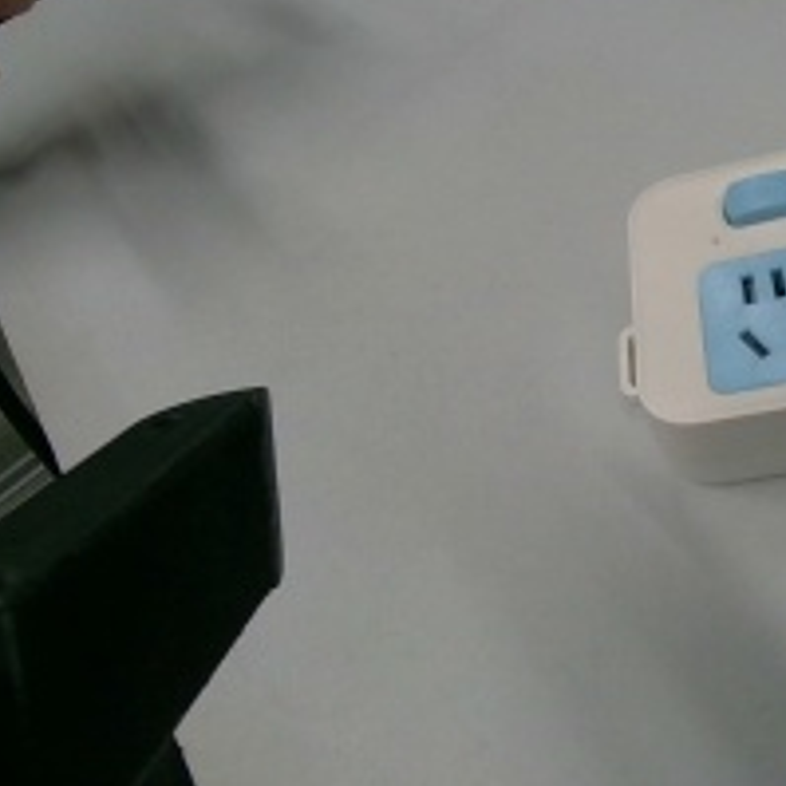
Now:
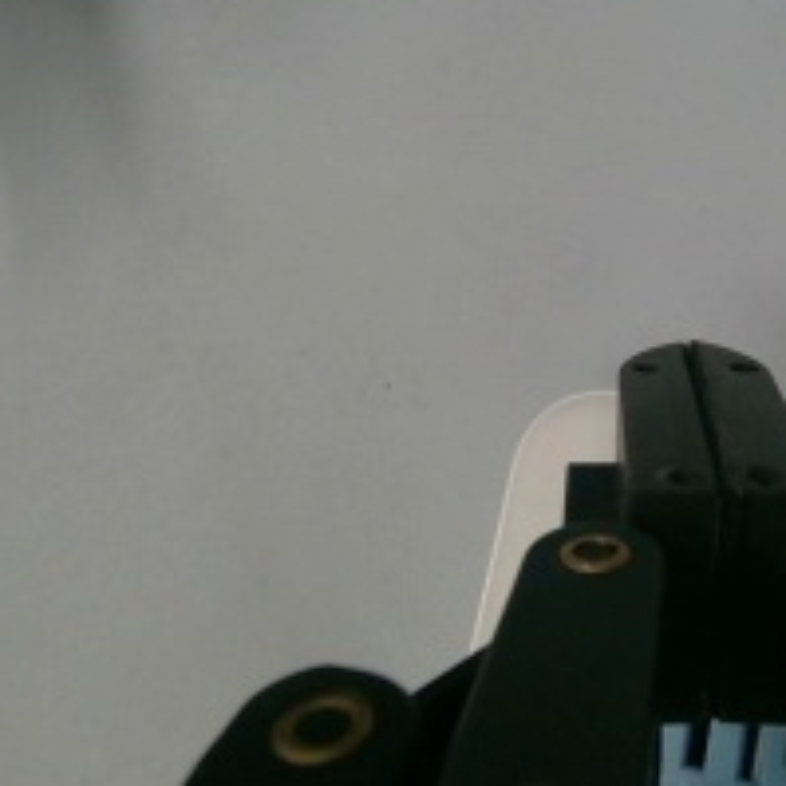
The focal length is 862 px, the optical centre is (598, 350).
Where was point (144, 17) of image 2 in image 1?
[251, 159]
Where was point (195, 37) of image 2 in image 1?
[297, 159]
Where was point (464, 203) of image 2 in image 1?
[526, 188]
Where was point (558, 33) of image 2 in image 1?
[563, 96]
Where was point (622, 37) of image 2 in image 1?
[604, 88]
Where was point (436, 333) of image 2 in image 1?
[529, 253]
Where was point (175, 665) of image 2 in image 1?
[387, 482]
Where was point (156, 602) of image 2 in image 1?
[360, 455]
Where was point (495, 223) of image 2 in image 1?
[551, 191]
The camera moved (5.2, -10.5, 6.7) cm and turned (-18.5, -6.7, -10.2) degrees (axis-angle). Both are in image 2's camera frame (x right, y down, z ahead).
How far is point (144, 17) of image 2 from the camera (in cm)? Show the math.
In image 1: (251, 159)
Lens distortion: small
Without the rotation = (251, 159) rotated by (18.5, 6.7, 10.2) degrees = (391, -211)
Parallax in x = 391 - 144 = 247 px
Pixels from centre = 391 - 598 = -207 px
Depth = (focal length * move right - pixels from centre * move ahead) / parallax = (862 * 5.2 - (-207) * 6.7) / 247 = (4482.4 - (-1386.9)) / 247 = 5869.3 / 247 = 23.8 cm
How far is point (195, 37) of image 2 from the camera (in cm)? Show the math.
In image 1: (297, 159)
Lens distortion: small
Without the rotation = (297, 159) rotated by (18.5, 6.7, 10.2) degrees = (440, -204)
Parallax in x = 440 - 195 = 245 px
Pixels from centre = 440 - 598 = -158 px
Depth = (focal length * move right - pixels from centre * move ahead) / parallax = (862 * 5.2 - (-158) * 6.7) / 245 = (4482.4 - (-1058.6)) / 245 = 5541 / 245 = 22.6 cm
